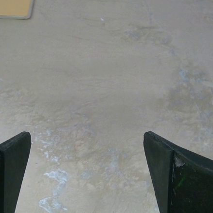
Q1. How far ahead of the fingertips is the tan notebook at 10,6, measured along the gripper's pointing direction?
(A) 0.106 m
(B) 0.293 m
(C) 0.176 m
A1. B

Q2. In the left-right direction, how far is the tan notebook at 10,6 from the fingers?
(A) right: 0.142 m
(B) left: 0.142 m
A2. B

